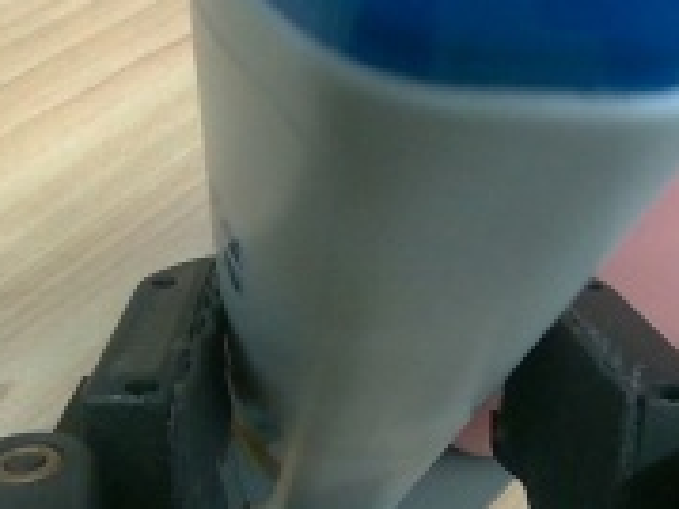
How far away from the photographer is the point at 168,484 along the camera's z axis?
3.01 inches

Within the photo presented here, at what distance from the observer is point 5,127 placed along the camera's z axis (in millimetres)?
209

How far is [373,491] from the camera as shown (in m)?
0.117

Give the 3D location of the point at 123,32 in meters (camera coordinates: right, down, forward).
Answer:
(-0.059, -0.060, 0.225)

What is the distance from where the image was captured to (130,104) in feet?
0.705

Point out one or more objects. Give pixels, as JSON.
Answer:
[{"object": "white bottle", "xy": [381, 282]}]

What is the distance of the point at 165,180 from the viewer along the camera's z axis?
0.675 ft

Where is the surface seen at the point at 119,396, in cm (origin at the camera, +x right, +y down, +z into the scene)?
(-2.1, 1.3, 7.6)

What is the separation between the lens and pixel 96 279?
192 mm

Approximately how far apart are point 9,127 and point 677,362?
0.179 metres

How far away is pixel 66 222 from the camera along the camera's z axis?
19.8cm

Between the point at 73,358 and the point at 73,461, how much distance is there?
11.9cm

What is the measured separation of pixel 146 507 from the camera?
0.252ft
